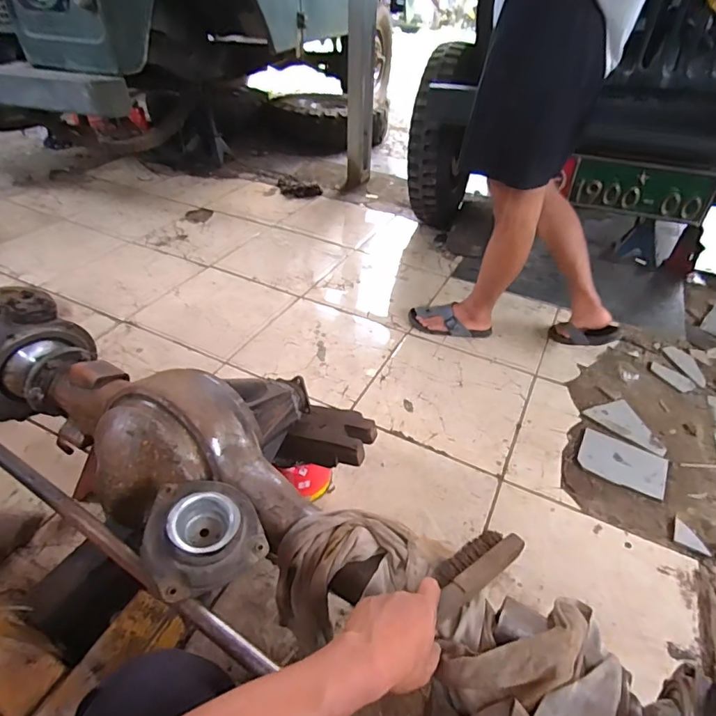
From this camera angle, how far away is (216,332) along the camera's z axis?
1.37 meters

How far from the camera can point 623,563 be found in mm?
901

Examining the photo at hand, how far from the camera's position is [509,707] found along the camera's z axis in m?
0.45

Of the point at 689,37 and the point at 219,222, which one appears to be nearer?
the point at 689,37

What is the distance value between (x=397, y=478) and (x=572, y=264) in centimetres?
73.7

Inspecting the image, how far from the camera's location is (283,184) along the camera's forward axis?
6.903ft

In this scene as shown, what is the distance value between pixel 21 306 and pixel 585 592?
1102 mm

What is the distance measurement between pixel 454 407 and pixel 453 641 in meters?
0.76

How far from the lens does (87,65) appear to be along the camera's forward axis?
1.28 meters

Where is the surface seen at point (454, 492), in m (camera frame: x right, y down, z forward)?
(0.214, 0.298, 1.022)

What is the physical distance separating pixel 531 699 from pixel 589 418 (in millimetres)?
877

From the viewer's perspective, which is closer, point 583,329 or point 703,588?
point 703,588

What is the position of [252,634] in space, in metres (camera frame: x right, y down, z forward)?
(-0.179, 0.469, 0.778)

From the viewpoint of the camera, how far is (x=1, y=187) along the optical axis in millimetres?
1865

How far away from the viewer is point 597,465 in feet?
3.54

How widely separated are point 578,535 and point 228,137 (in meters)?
2.18

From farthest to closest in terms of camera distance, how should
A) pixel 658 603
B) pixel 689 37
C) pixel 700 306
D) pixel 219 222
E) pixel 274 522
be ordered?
pixel 219 222, pixel 700 306, pixel 689 37, pixel 658 603, pixel 274 522

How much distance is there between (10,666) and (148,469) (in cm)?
29.6

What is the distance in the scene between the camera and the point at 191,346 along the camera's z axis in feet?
4.39

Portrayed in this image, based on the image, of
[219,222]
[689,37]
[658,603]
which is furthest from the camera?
[219,222]

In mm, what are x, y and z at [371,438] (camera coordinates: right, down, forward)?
(25, 150, 858)

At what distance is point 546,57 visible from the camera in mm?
863

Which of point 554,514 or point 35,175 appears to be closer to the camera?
point 554,514
